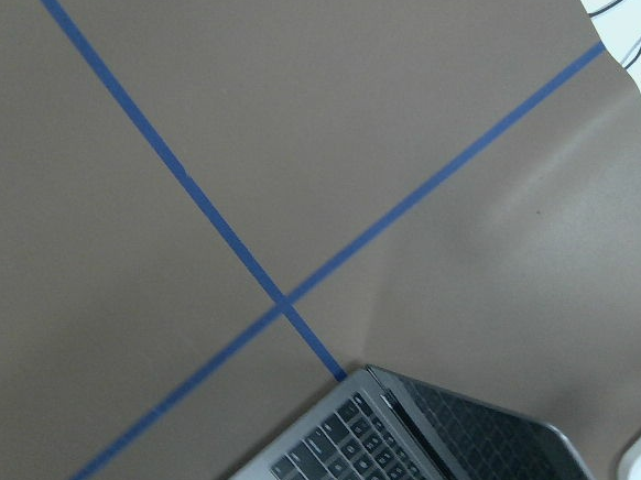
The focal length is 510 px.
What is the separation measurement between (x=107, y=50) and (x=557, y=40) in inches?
14.88

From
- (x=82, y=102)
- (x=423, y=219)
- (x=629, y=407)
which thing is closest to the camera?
(x=82, y=102)

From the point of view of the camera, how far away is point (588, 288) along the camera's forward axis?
485mm

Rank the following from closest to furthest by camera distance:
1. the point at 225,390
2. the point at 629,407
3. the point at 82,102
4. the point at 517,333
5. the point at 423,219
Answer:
1. the point at 82,102
2. the point at 225,390
3. the point at 423,219
4. the point at 517,333
5. the point at 629,407

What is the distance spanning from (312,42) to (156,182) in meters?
0.17

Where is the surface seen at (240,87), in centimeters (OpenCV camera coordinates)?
(-6.3, -12.1, 40.6)

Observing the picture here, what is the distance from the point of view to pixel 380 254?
0.44 metres

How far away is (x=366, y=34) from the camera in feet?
1.39

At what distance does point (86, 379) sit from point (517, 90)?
431mm

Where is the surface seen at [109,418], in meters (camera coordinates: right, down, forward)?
(-0.169, 0.143, 0.407)

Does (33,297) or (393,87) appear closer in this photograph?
(33,297)

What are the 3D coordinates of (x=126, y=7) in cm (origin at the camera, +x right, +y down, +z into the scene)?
(-14.5, -17.4, 38.1)

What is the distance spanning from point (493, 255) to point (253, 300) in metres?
0.22

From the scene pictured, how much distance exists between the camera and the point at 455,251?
46.1 cm

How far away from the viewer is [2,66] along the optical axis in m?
0.37

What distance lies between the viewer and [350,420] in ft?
1.37

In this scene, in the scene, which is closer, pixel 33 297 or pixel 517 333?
pixel 33 297

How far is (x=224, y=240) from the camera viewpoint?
415 millimetres

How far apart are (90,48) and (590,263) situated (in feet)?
1.53

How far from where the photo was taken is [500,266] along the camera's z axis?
0.47 m

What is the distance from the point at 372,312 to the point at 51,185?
27.8 centimetres

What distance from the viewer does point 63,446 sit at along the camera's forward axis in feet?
1.32

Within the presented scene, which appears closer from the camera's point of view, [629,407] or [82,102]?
[82,102]
